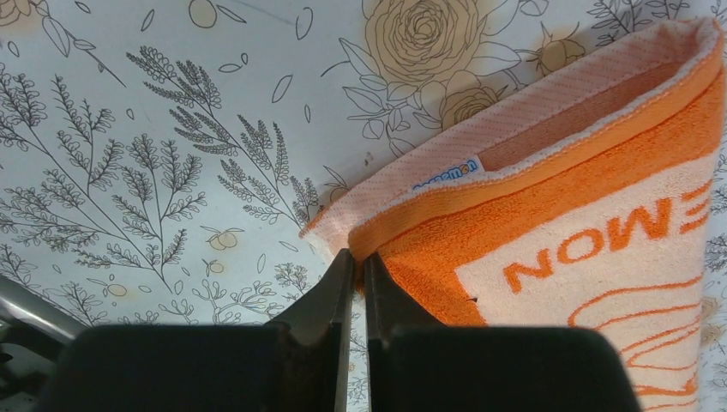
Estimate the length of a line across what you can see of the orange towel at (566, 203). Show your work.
Actual size ≈ 16.3 cm
Opposite edges: (361, 184), (706, 217)
Size in pixels = √((706 - 361)² + (217 - 184)²) = 347 px
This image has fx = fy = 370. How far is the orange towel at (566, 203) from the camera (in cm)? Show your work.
Distance = focal length × actual size / size in pixels = 370 × 16.3 / 347 = 17.4 cm
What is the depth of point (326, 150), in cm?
15.7
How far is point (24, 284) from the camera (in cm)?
18.4
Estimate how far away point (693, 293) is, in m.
0.206
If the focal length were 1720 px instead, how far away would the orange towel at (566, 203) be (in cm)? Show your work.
Distance = focal length × actual size / size in pixels = 1720 × 16.3 / 347 = 80.8 cm
